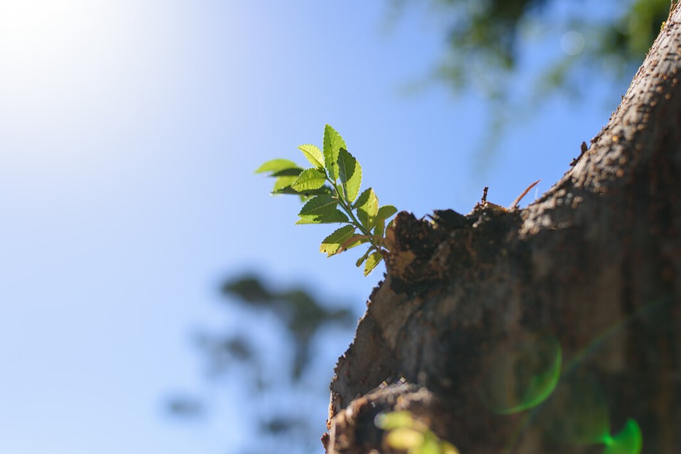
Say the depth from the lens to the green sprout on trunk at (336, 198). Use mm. 453
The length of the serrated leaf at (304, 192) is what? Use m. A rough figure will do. 0.03
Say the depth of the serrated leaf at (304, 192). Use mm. 476
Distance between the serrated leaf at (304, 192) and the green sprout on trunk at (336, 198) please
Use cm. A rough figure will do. 3
